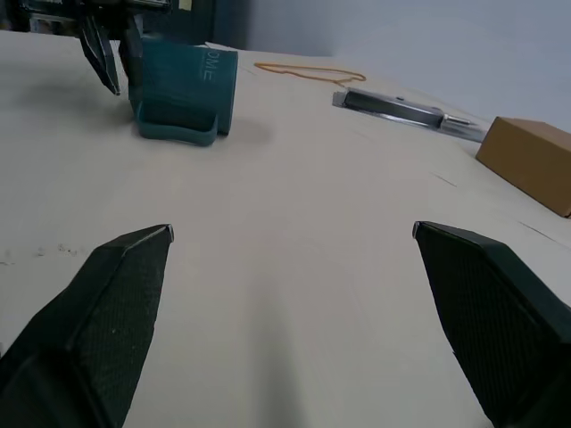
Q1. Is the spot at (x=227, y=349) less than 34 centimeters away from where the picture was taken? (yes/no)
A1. Yes

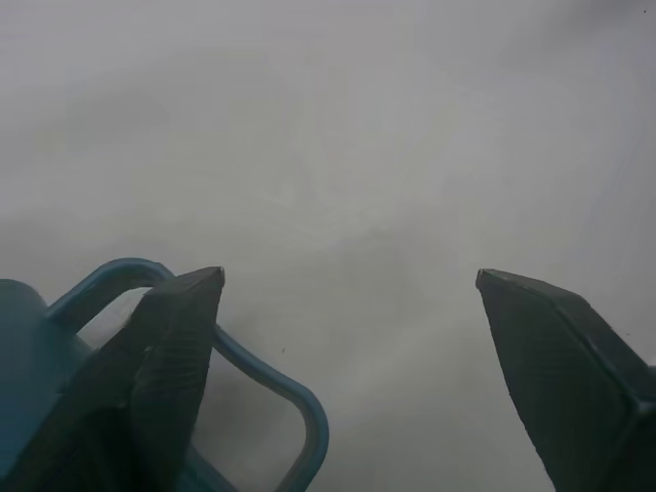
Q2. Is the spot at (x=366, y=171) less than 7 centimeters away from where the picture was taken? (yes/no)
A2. No

